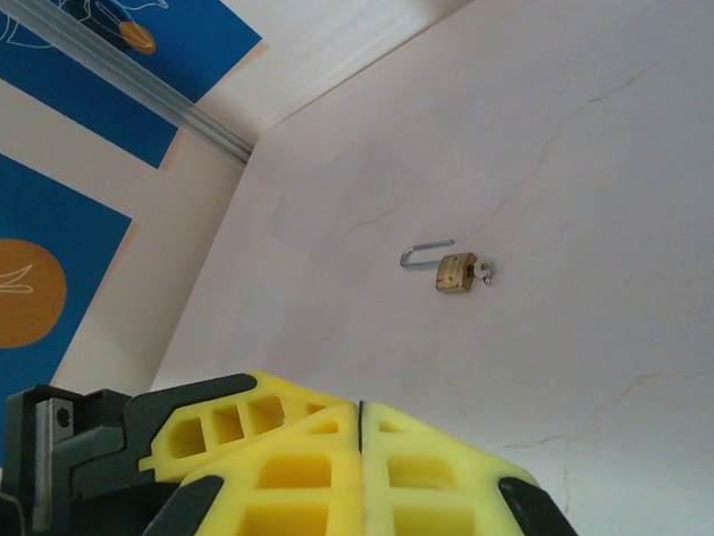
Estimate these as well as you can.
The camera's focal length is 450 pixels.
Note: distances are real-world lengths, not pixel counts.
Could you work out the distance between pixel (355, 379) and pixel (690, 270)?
24.9 centimetres
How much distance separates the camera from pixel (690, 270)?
23.4 centimetres
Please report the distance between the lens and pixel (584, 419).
23.9 centimetres
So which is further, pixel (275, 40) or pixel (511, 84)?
pixel (275, 40)
